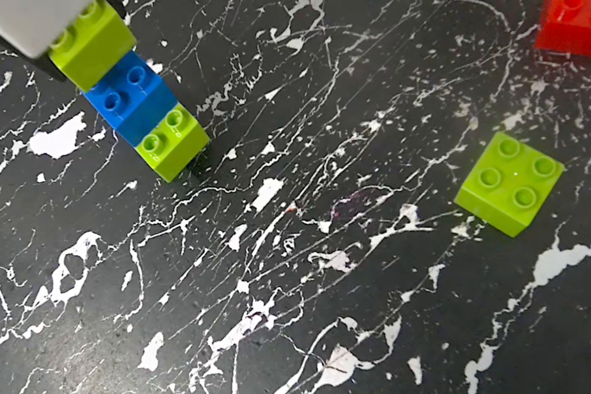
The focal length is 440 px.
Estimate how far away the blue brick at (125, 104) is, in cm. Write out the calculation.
Actual size ≈ 3.1 cm
Endpoints: (108, 122), (156, 74)
Apparent size = √((156 - 108)² + (122 - 74)²) = 68 px
Depth = focal length · actual size / apparent size = 440 · 3.1 / 68 = 20.1 cm
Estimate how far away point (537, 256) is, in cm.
20.3
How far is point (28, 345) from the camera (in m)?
0.247
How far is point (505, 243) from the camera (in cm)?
20.8
